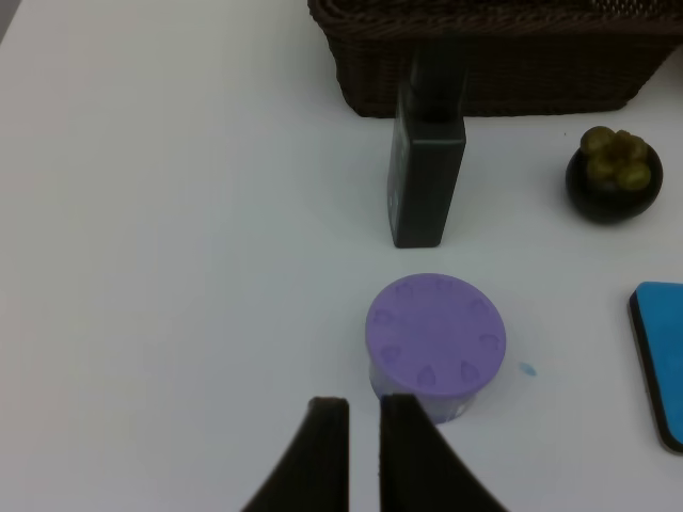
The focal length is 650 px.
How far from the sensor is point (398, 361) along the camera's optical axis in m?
0.342

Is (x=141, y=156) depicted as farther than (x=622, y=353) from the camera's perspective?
Yes

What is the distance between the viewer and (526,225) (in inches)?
18.32

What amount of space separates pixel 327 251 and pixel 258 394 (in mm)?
113

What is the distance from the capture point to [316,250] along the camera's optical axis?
1.467 ft

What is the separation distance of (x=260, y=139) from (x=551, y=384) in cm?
28.1

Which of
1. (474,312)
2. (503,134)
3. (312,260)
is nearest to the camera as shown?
(474,312)

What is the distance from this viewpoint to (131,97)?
1.747 ft

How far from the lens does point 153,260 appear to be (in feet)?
1.434

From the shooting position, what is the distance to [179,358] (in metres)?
0.395

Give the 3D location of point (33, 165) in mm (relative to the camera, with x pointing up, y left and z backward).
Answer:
(70, 233, -485)

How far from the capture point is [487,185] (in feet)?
1.599

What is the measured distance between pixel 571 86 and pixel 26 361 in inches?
16.69

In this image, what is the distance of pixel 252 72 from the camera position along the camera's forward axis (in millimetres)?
557

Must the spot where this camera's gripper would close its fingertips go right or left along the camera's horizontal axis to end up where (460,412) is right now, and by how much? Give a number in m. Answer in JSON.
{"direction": "right", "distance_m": 0.061}

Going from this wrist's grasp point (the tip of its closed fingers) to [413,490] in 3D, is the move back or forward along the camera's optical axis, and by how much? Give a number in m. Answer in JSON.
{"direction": "back", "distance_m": 0.037}

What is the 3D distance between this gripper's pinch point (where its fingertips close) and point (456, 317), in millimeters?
239

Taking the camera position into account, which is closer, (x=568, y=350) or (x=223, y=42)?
(x=568, y=350)

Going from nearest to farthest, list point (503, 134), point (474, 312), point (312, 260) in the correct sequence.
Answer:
1. point (474, 312)
2. point (312, 260)
3. point (503, 134)

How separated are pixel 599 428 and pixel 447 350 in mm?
109

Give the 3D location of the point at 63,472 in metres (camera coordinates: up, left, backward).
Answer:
(-0.114, 0.153, -0.353)

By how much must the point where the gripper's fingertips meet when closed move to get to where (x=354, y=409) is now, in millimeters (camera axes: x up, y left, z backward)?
(-57, -1, -256)

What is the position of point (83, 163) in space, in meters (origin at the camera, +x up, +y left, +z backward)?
(0.072, 0.197, -0.488)

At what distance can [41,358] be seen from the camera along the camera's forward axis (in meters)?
0.392

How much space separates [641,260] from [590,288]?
4.7 cm

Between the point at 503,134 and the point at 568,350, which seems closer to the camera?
the point at 568,350

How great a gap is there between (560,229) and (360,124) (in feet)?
0.581
